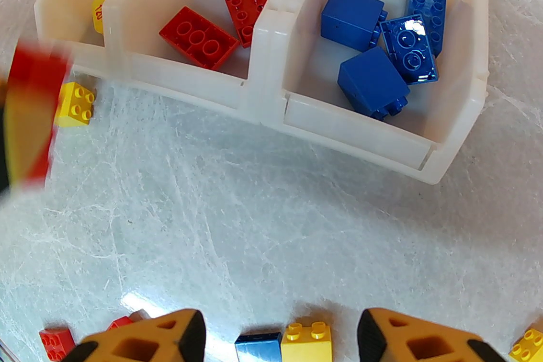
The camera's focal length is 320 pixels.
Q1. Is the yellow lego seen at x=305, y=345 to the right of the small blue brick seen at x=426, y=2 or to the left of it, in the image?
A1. Left

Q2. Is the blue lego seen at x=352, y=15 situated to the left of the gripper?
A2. No

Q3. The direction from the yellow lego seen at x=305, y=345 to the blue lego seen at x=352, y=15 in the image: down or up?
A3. Up

